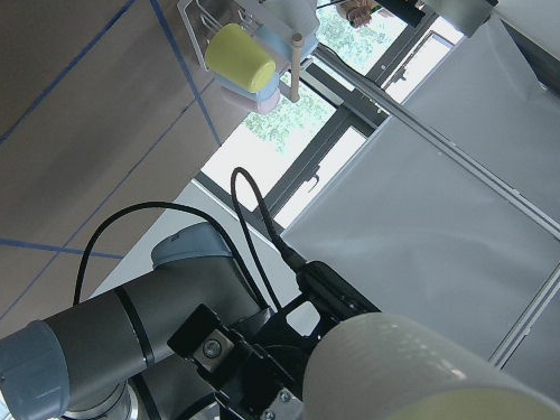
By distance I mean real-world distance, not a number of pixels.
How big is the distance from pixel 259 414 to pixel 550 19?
291.3 cm

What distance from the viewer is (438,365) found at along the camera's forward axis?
136 mm

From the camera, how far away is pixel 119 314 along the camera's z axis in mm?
460

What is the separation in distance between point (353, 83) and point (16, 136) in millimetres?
982

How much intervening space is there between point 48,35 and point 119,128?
11.52 inches

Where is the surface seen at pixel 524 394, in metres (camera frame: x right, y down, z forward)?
(0.065, 0.049, 0.141)

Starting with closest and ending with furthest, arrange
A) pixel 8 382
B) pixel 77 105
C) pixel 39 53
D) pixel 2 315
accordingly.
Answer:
pixel 8 382, pixel 39 53, pixel 77 105, pixel 2 315

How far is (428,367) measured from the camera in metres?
0.14

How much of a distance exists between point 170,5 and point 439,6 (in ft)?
2.38

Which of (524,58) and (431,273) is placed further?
(524,58)

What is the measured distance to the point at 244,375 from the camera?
0.27m

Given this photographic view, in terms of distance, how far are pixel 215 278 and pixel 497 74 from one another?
2847 millimetres

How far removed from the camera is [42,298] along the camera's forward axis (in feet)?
3.54

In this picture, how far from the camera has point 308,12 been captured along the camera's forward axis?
0.76 metres

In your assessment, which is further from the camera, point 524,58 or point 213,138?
point 524,58

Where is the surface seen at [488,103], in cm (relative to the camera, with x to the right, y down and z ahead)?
(116.0, -59.2, 288.5)

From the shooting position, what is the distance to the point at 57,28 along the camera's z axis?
55.5 centimetres

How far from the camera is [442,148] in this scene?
1.41 meters

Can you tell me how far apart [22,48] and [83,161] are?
0.30 meters

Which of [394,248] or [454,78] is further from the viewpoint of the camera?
[454,78]

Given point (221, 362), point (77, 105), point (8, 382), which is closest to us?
point (221, 362)

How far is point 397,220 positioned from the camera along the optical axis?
2669 mm

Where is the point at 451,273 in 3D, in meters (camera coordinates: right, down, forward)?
(0.860, 0.319, 2.630)
